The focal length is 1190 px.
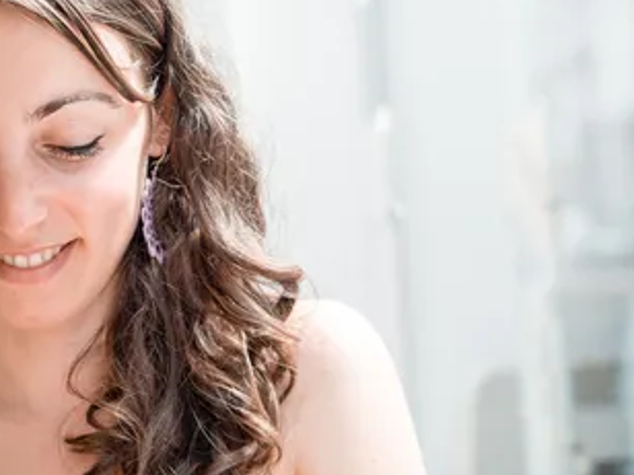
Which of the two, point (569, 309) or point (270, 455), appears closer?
point (270, 455)

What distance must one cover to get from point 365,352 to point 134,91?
0.31 meters

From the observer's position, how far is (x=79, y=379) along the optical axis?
987 mm

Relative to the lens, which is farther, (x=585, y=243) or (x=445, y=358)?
(x=585, y=243)

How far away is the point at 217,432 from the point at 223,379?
0.05 m

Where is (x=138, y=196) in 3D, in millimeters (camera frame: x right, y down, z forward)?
(-141, -33, 940)

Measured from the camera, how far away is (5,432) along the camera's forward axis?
3.10 ft

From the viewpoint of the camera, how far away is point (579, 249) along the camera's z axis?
4.86ft

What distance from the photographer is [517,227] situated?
1.21 meters

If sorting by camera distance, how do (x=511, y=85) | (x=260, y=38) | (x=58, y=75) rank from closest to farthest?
(x=58, y=75), (x=260, y=38), (x=511, y=85)

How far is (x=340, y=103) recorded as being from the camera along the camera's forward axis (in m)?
1.01

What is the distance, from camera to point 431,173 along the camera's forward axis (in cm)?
107

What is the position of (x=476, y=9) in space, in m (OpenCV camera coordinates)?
(0.15, -0.21, 1.11)

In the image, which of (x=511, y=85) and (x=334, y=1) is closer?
(x=334, y=1)

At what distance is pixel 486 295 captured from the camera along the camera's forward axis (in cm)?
117

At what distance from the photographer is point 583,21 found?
4.58 feet

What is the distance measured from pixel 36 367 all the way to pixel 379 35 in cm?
40

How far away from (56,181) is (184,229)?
0.54ft

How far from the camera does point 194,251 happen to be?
996 millimetres

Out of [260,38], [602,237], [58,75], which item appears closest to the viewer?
[58,75]

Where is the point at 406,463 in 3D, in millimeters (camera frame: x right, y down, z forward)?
(78, 196, 1027)

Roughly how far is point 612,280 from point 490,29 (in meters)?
0.40

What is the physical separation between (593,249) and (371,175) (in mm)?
582
